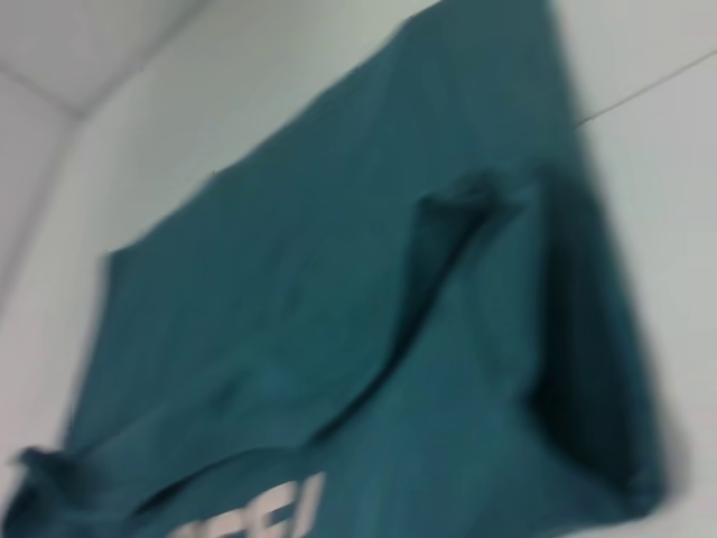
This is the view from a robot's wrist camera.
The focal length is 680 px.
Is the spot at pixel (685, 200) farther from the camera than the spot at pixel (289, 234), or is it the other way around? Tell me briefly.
The spot at pixel (289, 234), I'd say.

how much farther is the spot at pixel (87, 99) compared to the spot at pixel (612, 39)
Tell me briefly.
73.3 centimeters behind.

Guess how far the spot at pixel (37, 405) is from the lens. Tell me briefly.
That's 69.0 centimeters.

